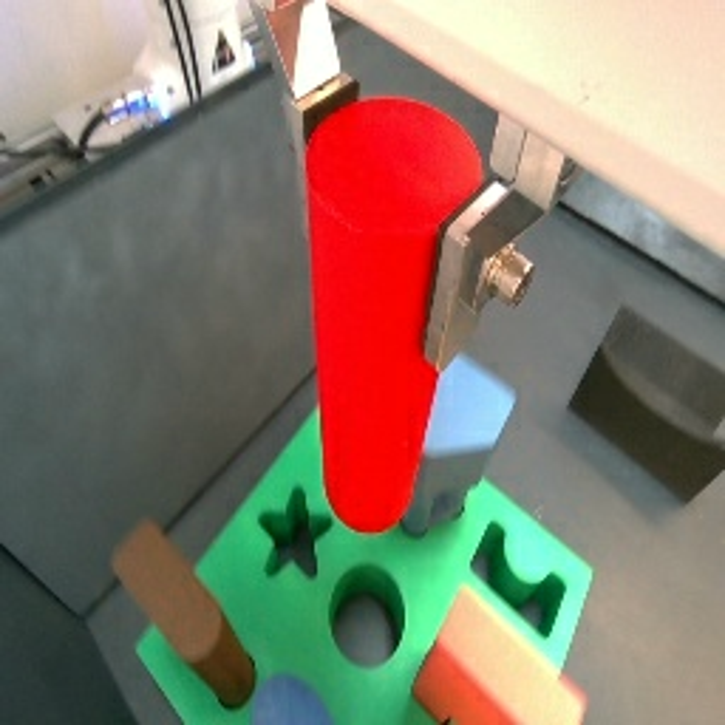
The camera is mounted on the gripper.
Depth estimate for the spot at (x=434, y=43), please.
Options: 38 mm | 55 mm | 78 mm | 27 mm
78 mm
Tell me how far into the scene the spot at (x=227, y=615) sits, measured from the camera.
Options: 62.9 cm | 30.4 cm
30.4 cm
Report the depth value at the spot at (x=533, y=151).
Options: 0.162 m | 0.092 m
0.092 m
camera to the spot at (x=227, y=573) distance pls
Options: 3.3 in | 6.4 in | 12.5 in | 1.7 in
12.5 in
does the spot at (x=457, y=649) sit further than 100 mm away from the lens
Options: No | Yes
Yes
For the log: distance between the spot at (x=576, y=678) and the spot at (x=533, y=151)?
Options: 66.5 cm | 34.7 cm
34.7 cm
